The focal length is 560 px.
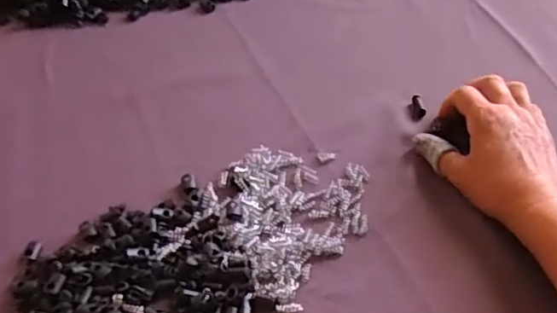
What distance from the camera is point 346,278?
0.402 meters

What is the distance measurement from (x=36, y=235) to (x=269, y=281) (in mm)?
184

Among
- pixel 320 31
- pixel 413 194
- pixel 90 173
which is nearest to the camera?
pixel 413 194

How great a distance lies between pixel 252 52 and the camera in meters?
0.581

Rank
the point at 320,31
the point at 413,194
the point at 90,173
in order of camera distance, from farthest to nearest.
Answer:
the point at 320,31 → the point at 90,173 → the point at 413,194

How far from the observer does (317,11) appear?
61.9 cm

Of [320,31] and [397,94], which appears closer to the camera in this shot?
[397,94]

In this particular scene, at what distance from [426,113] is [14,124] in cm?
36.7

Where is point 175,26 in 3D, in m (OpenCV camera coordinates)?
(-0.097, -0.129, 0.615)

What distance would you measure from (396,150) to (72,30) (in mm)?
354

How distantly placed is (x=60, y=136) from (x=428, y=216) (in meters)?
0.331

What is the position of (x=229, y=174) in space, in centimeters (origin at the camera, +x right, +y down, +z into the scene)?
(-3.6, 1.6, 47.1)

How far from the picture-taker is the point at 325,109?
1.691 ft

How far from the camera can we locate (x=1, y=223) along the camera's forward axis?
18.60 inches

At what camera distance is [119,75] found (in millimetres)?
588

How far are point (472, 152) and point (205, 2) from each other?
1.130 feet

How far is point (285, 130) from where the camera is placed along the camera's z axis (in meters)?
0.503

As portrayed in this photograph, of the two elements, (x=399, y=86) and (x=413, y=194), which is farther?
(x=399, y=86)

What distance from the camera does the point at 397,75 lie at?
0.537 metres

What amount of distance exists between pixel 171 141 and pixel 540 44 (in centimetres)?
37.3

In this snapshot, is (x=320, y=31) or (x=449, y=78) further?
(x=320, y=31)

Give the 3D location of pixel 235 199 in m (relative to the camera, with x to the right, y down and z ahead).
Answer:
(-0.030, 0.034, 0.449)

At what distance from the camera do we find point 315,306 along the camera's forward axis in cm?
39.0
